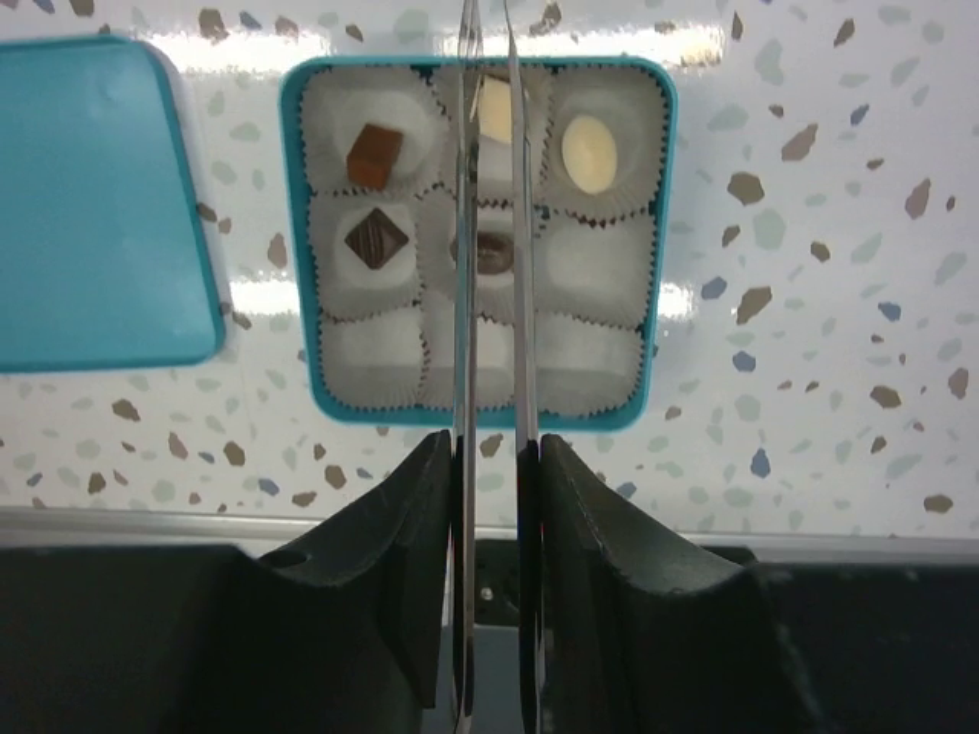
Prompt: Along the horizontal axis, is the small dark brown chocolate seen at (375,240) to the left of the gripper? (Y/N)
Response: Y

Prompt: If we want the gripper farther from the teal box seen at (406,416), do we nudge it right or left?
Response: right

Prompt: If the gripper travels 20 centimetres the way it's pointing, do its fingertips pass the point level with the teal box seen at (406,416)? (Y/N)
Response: Y

